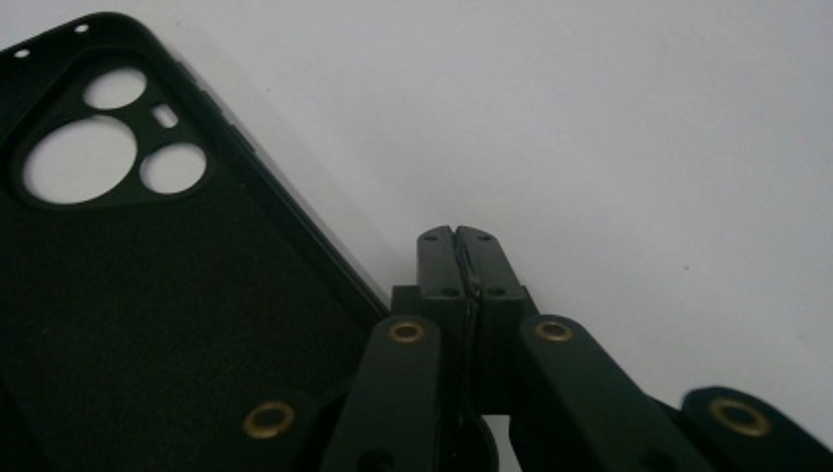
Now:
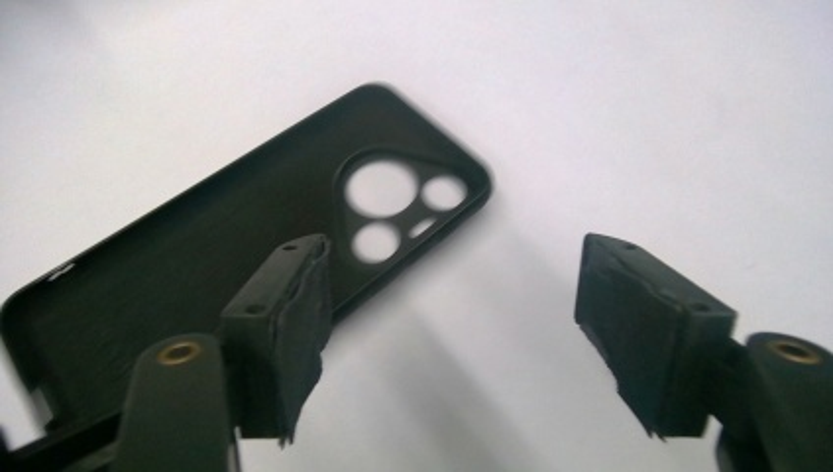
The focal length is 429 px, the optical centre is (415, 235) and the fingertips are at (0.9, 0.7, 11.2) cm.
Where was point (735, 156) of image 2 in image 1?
[676, 113]
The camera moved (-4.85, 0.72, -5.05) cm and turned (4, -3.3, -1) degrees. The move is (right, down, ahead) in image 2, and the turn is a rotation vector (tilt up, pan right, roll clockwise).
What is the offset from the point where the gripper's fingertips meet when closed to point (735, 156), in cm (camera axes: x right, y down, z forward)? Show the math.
Match in image 1: (676, 113)
Lens distortion: small, but the point shifts too little to triangulate reliably
Depth ≈ 19.1 cm
Right of the camera ≈ 14.4 cm
Down from the camera ≈ -3.6 cm
From the fingertips = (right, down, depth) − fingertips = (14.4, -3.6, 19.1) − (0.9, 0.7, 11.2) = (13.5, -4.3, 7.9) cm
Would the fingertips close on that exact spot? no
